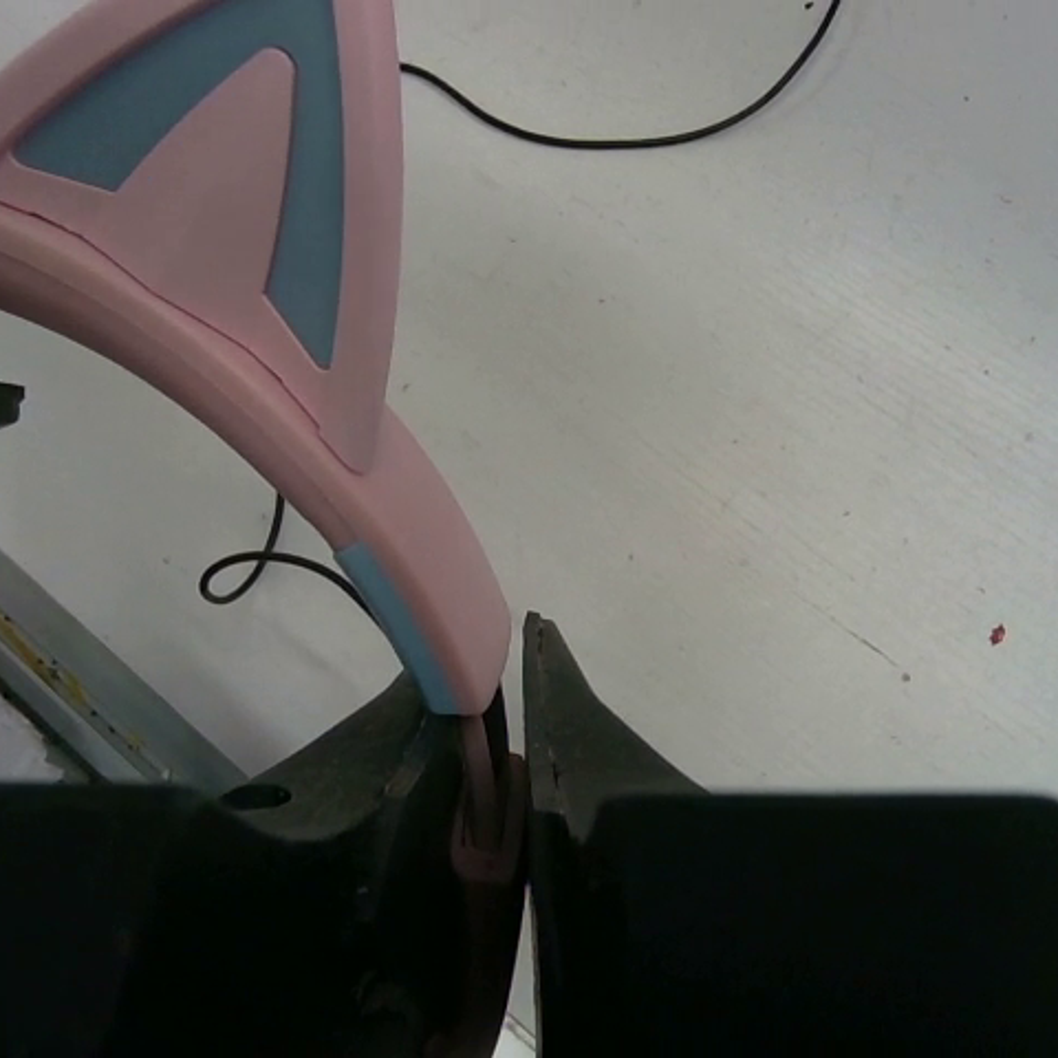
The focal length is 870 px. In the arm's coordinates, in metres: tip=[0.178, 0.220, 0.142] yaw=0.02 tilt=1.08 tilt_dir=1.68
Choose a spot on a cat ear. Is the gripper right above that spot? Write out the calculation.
Cat ear: pixel (214, 142)
Where the gripper would land: (499, 638)
Offset right in the picture ≈ -0.013 m
Offset up in the picture ≈ 0.042 m
Picture right, in the arm's axes = (cos(yaw), sin(yaw)) = (cos(0.02), sin(0.02)) = (1.000, 0.020)
Picture up, in the arm's axes = (-sin(yaw), cos(yaw)) = (-0.020, 1.000)
Move = offset right * picture right + offset up * picture up = -0.013 * (1.000, 0.020) + 0.042 * (-0.020, 1.000) = (-0.014, 0.042) m
Goal = tip + move = (0.178, 0.220) + (-0.014, 0.042) = (0.164, 0.262) m
Distance to move = sqrt((-0.014)^2 + 0.042^2) = 0.044 m
Lined up (within 0.02 m)? 0.044 >= 0.02, so no
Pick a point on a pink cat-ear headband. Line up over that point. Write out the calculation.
Pink cat-ear headband: pixel (170, 188)
Where the gripper would land: (499, 638)
Offset right in the picture ≈ -0.018 m
Offset up in the picture ≈ 0.038 m
Picture right, in the arm's axes = (cos(yaw), sin(yaw)) = (cos(0.02), sin(0.02)) = (1.000, 0.020)
Picture up, in the arm's axes = (-sin(yaw), cos(yaw)) = (-0.020, 1.000)
Move = offset right * picture right + offset up * picture up = -0.018 * (1.000, 0.020) + 0.038 * (-0.020, 1.000) = (-0.019, 0.038) m
Goal = tip + move = (0.178, 0.220) + (-0.019, 0.038) = (0.159, 0.258) m
Distance to move = sqrt((-0.019)^2 + 0.038^2) = 0.042 m
Lined up to begin with (within 0.02 m)? 0.042 >= 0.02, so no
